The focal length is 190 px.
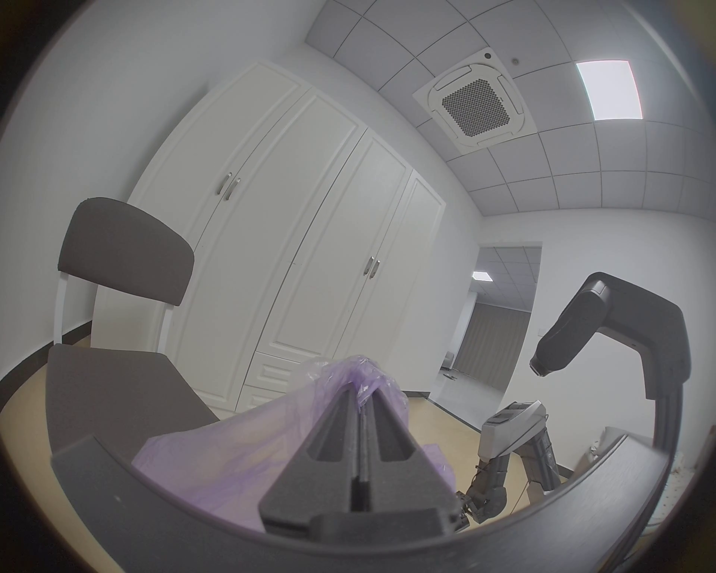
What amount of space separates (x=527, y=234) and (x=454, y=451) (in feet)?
8.82

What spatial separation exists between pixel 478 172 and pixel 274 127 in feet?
8.00

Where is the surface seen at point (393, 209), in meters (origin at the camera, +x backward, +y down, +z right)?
(-1.088, -0.461, 0.217)

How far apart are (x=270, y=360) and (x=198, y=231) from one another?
2.134 ft

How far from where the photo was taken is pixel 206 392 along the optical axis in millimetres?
692

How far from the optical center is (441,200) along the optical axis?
1.28 m

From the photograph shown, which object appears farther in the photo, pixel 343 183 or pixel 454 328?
pixel 454 328

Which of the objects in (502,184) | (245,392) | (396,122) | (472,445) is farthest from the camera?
(502,184)

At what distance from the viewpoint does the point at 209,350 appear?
69.4 centimetres

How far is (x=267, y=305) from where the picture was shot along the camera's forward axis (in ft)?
2.66

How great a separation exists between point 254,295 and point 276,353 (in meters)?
0.30

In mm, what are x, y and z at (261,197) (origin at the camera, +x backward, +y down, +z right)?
(-737, -390, -410)

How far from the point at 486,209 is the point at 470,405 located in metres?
3.17

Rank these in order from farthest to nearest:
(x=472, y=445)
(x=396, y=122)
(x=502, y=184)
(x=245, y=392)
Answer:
(x=502, y=184)
(x=396, y=122)
(x=472, y=445)
(x=245, y=392)

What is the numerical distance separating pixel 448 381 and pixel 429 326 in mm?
2959

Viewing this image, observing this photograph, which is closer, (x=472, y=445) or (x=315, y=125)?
(x=315, y=125)

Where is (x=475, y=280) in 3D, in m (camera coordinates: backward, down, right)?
(-5.200, -0.205, 3.530)

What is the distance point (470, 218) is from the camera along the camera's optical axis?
2.49 m

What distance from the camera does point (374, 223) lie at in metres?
1.04

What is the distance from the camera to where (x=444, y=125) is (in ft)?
5.11

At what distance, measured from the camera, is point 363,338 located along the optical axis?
1094 mm

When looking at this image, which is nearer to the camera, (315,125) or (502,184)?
(315,125)

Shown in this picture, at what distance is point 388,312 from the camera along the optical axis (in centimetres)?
116.1
